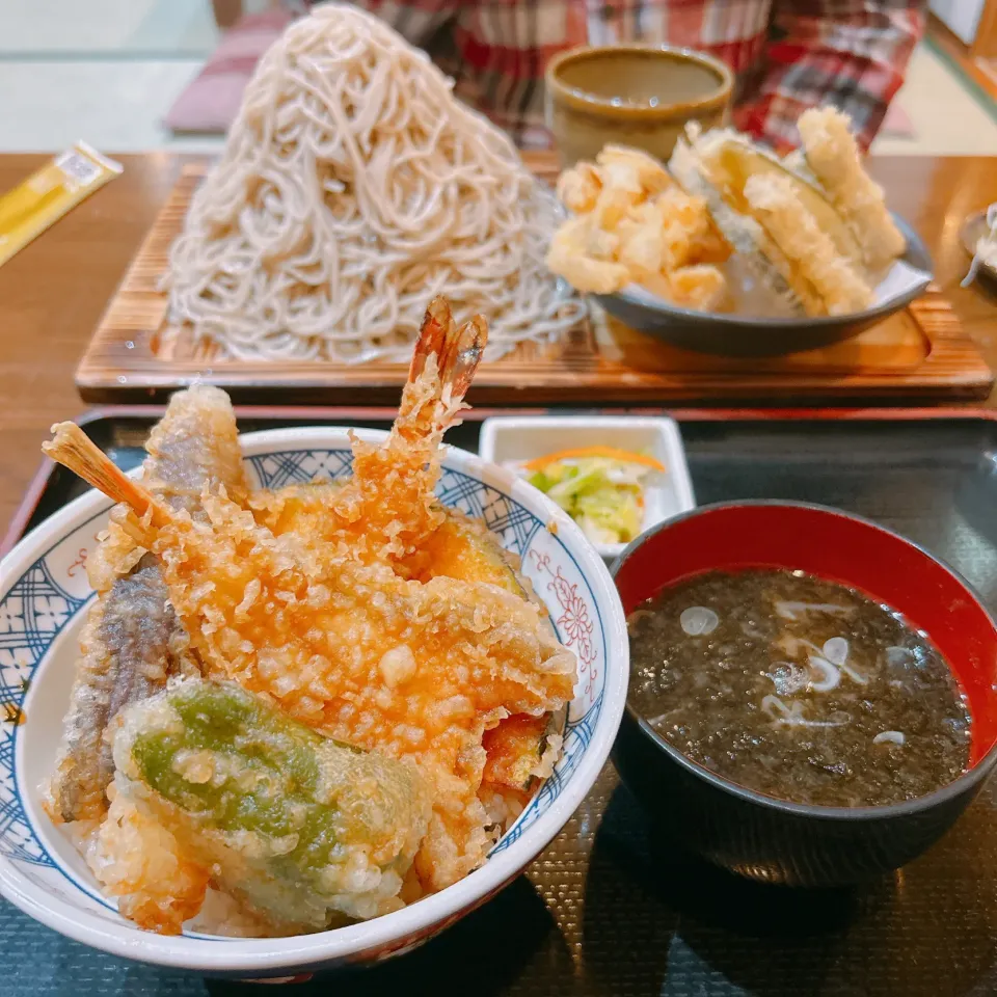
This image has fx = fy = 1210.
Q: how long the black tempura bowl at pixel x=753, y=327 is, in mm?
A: 135
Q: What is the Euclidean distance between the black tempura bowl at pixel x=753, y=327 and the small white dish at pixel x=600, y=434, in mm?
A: 82
